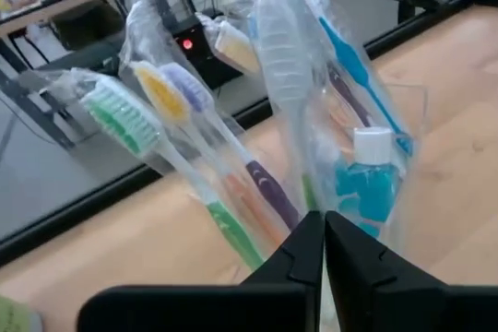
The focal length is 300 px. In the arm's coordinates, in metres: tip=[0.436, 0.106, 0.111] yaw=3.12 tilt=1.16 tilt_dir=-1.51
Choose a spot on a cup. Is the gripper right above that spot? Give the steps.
Cup: pixel (365, 175)
Where the gripper would land: (341, 329)
Gap right in the image ≈ 0.025 m
Gap up in the image ≈ 0.056 m
Image right, in the arm's axes = (cos(yaw), sin(yaw)) = (cos(3.12), sin(3.12)) = (-1.000, 0.022)
Image up, in the arm's axes = (-sin(yaw), cos(yaw)) = (-0.022, -1.000)
Move = gap right * image right + gap up * image up = 0.025 * (-1.000, 0.022) + 0.056 * (-0.022, -1.000) = (-0.026, -0.055) m
Goal = tip + move = (0.436, 0.106) + (-0.026, -0.055) = (0.410, 0.051) m
Distance to move = sqrt((-0.026)^2 + (-0.055)^2) = 0.061 m
Lined up (within 0.02 m)? 0.061 >= 0.02, so no
